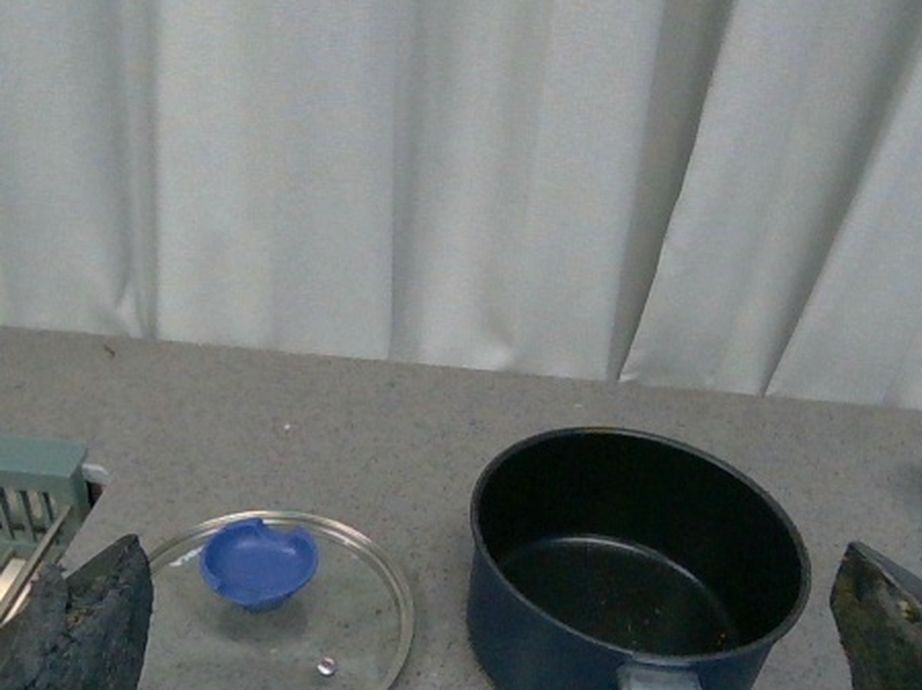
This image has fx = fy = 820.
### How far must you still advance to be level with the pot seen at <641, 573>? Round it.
31 cm

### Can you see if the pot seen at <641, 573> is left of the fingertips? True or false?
False

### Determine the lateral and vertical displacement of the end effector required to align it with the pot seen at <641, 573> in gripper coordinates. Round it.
13 cm right, then 27 cm down

